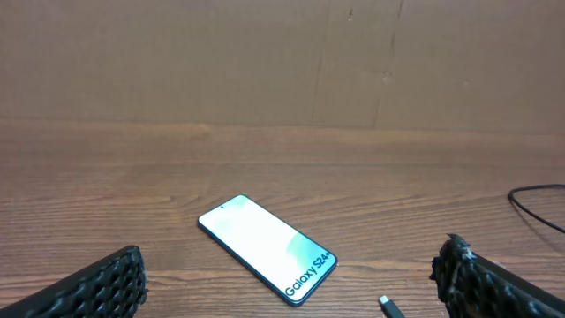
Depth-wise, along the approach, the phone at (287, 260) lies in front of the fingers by 15 cm.
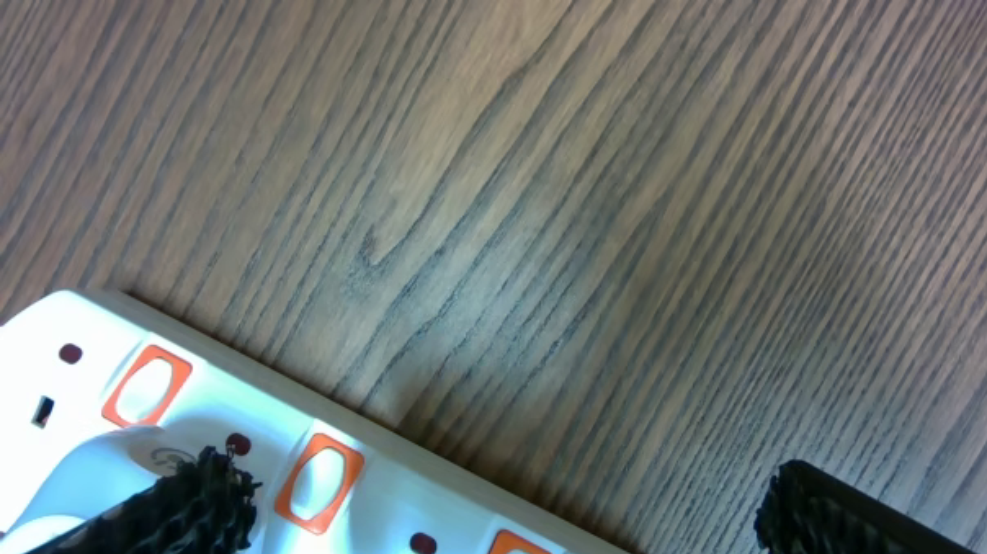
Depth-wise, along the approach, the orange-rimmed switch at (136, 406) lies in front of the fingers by 4 cm.
